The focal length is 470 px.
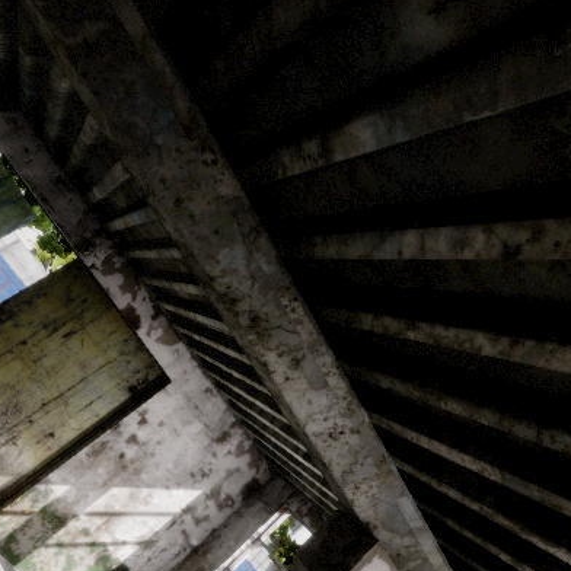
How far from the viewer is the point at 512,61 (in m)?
1.32

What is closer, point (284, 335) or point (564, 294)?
point (564, 294)

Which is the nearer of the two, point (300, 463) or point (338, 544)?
point (338, 544)

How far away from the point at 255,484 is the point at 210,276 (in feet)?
27.3

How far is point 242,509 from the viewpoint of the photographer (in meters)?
9.64

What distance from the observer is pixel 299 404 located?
317 centimetres

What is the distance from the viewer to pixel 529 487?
8.00 ft

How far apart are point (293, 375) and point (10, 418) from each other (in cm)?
700

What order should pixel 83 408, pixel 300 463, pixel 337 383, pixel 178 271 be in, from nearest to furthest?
1. pixel 337 383
2. pixel 178 271
3. pixel 300 463
4. pixel 83 408

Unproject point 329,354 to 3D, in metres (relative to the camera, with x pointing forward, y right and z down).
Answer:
(3.06, 0.30, 0.47)

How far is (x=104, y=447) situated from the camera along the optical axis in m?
8.42

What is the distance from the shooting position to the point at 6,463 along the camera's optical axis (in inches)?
314

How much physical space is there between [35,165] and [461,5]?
7.81 metres

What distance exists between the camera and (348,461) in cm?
336

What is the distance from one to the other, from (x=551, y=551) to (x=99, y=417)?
789cm

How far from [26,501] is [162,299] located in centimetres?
413

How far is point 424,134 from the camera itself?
1.75 meters

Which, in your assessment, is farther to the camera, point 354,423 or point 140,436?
point 140,436

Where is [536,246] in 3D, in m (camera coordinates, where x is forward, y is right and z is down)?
(1.58, 0.86, -0.13)

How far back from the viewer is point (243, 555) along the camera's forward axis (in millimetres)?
8711

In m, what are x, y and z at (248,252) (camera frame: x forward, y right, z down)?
(2.85, -0.22, -0.19)

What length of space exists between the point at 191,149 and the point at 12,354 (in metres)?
6.96

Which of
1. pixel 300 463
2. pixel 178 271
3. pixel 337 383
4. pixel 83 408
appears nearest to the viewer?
pixel 337 383
